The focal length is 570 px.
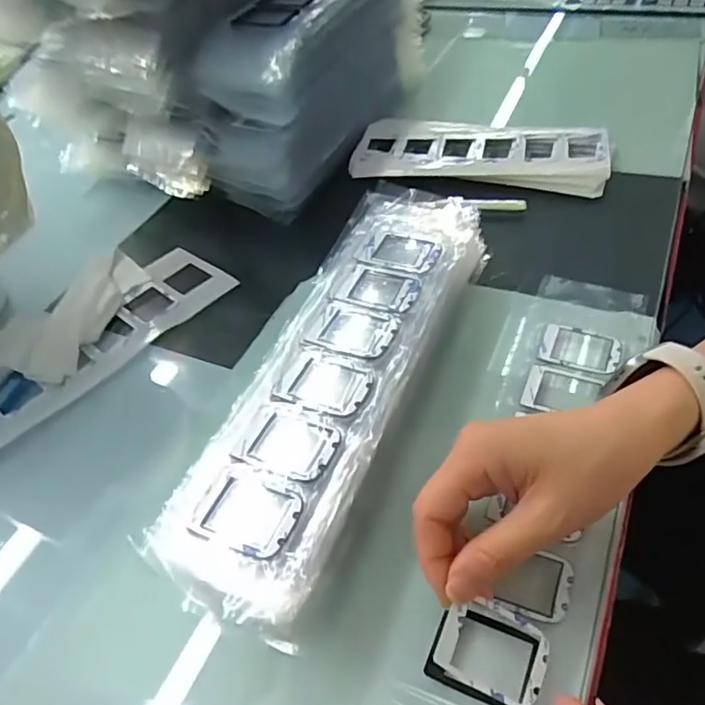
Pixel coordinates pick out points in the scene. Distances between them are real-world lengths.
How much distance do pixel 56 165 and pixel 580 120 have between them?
725mm

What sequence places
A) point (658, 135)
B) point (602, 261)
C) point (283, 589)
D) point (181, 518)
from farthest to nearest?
point (658, 135) → point (602, 261) → point (181, 518) → point (283, 589)

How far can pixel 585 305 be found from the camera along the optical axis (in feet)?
1.324

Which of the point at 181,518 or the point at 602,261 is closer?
the point at 181,518

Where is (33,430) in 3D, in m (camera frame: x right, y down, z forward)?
(-0.221, 0.055, 0.410)

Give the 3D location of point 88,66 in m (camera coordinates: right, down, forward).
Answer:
(-0.211, -0.229, 0.484)

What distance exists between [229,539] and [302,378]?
9.8cm

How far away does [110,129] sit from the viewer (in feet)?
1.958

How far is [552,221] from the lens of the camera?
490 millimetres

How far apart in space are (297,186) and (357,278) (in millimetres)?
177

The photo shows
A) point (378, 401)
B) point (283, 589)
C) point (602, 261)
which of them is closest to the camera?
point (283, 589)

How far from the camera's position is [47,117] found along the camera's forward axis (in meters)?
0.563

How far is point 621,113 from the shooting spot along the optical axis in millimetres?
899

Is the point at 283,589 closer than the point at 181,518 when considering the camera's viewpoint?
Yes

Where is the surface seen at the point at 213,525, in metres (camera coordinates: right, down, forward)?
(-0.066, 0.083, 0.273)

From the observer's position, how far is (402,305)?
354 mm

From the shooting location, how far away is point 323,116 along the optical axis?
0.519m

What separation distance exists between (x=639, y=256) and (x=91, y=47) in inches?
19.93

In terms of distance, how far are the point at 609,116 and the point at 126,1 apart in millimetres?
731

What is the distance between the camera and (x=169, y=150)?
1.709 feet

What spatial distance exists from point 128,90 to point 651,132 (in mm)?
875

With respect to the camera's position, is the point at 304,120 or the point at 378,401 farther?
the point at 304,120

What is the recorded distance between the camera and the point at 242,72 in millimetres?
468
